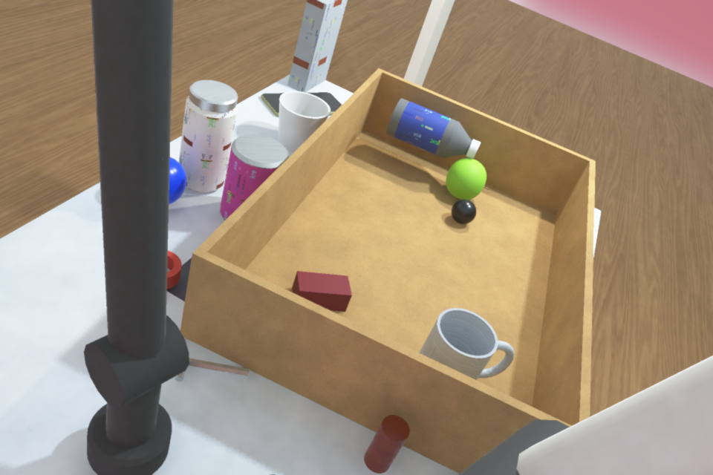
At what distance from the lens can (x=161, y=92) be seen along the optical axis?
1.083 ft

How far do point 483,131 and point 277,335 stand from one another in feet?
1.97

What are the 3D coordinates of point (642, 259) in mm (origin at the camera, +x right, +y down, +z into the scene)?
(1098, 84, 2303)

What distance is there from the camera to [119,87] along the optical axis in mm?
317

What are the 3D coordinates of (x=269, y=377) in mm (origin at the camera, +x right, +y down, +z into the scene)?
(-91, 147, 629)

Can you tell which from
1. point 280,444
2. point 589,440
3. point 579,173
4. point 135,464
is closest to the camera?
point 589,440

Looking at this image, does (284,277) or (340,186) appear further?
(340,186)

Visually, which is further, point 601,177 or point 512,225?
point 601,177

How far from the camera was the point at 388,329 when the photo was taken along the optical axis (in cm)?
73.4

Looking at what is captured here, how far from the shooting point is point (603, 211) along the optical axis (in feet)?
8.25

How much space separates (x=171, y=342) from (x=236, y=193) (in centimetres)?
34.4

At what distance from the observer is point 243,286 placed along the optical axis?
571mm

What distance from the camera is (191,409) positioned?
1.908 feet

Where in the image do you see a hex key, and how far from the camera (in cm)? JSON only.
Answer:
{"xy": [214, 367], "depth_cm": 61.9}

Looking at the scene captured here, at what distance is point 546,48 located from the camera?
410.8 cm

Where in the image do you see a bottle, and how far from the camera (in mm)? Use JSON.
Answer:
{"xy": [430, 130], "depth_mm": 973}

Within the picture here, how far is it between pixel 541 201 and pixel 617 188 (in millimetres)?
1876

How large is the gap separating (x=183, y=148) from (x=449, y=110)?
46.5cm

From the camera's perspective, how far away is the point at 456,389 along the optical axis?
1.804 ft
